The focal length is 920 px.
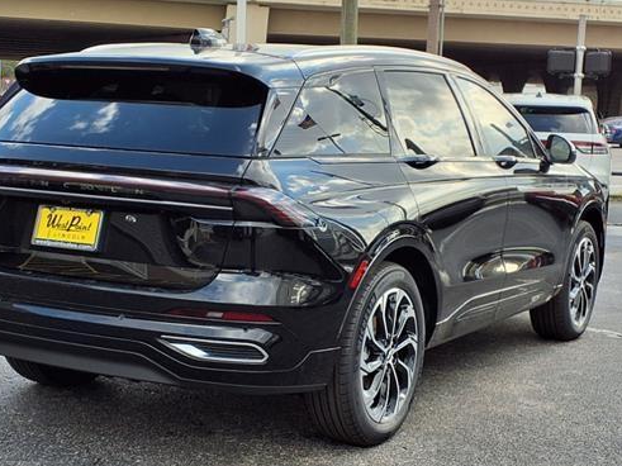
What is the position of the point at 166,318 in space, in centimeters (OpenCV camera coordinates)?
(-54, 32, 342)

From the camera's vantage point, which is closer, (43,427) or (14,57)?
(43,427)

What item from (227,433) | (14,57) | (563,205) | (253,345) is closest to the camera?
(253,345)

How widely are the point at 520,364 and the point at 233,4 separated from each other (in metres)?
33.8

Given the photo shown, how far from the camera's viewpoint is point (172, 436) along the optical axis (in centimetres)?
407

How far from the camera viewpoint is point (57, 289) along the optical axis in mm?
3590

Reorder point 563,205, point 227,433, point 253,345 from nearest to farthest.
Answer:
point 253,345
point 227,433
point 563,205

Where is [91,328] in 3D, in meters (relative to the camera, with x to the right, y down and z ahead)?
(-0.83, 0.36, 3.50)

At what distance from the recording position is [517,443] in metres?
4.07

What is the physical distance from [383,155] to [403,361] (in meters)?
0.94

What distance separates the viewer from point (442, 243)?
4376 millimetres

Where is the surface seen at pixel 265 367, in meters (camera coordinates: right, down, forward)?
(-0.17, 0.51, 3.47)

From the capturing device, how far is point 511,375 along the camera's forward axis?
5196mm

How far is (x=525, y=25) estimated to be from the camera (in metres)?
42.2

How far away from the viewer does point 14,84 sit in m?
4.18

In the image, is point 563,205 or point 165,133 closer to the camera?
point 165,133

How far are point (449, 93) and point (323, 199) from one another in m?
1.57

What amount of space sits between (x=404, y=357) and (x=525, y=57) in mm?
53596

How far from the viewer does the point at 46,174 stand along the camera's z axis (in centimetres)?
360

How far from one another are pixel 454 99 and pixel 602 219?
6.73 ft

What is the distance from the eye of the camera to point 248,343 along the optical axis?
341cm

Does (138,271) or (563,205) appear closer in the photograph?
(138,271)

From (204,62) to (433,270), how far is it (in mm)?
1448
